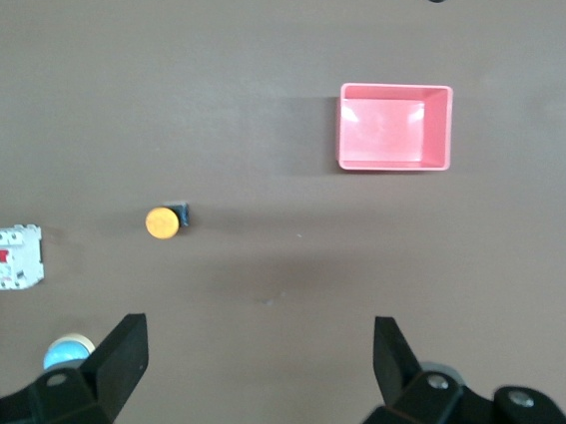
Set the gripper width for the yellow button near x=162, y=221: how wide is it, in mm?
Approximately 41 mm.
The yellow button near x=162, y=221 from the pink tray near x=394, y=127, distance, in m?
Somewhere around 0.348 m.
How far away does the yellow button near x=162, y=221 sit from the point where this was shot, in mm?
About 473 mm.
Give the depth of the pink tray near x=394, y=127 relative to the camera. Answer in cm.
56.4 cm, roughly.
